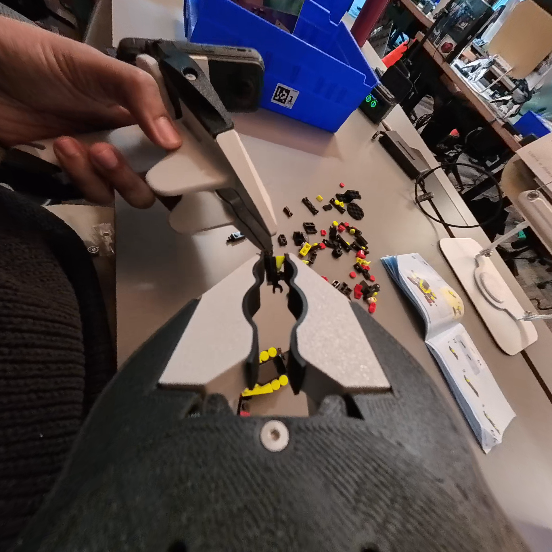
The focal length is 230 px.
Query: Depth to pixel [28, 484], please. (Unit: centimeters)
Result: Around 10.0 centimeters
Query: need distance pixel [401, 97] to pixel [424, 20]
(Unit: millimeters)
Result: Around 1873 millimeters
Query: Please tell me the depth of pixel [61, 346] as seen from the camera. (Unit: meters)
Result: Around 0.124 meters
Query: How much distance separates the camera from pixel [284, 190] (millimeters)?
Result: Around 328 millimeters
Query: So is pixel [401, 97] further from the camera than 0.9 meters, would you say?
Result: No
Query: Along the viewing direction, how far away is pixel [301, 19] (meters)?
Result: Around 0.443 meters
